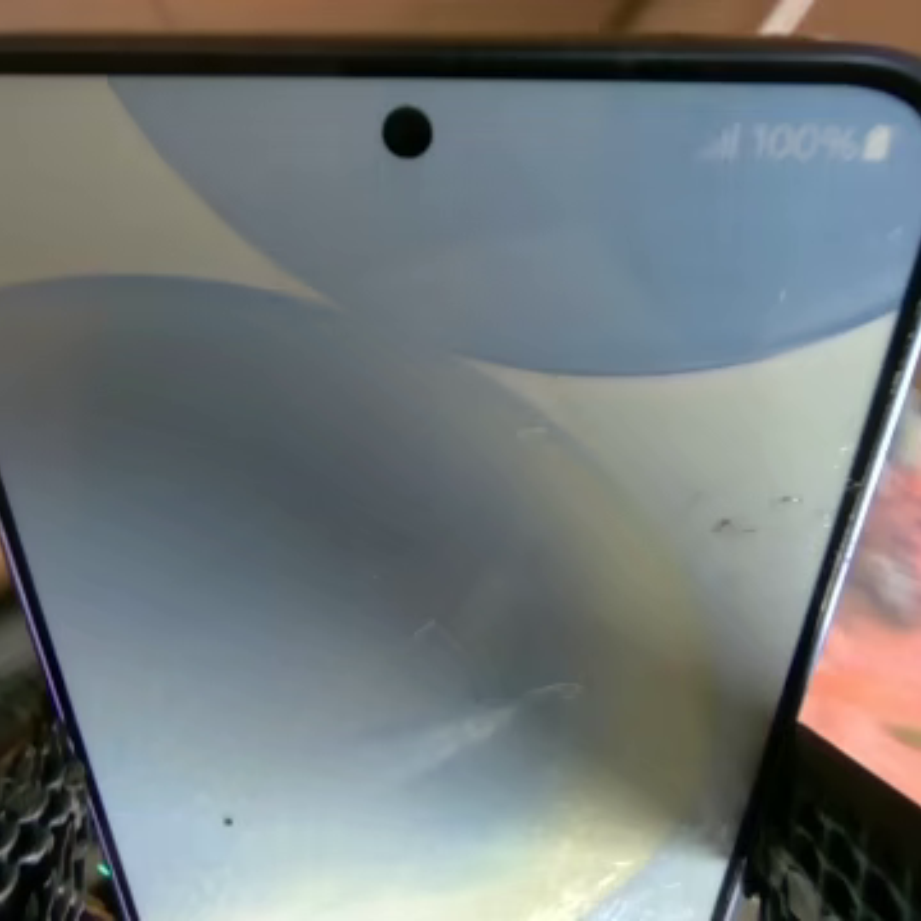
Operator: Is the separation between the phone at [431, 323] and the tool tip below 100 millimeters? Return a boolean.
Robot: True
